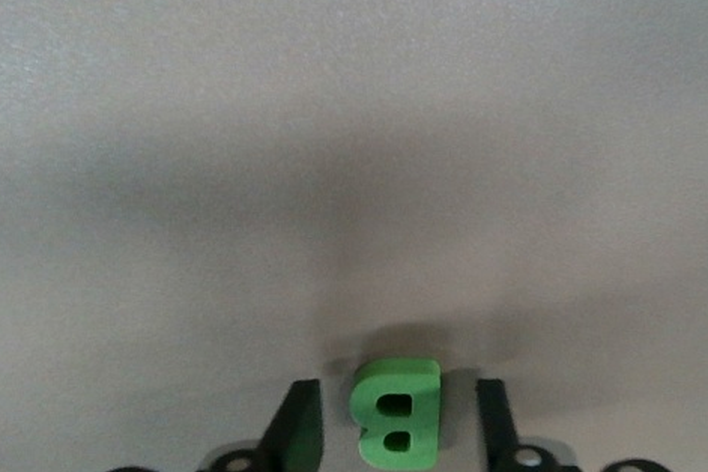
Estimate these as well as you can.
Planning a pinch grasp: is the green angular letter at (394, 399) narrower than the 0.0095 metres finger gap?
no
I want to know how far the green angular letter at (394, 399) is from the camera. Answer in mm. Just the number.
159
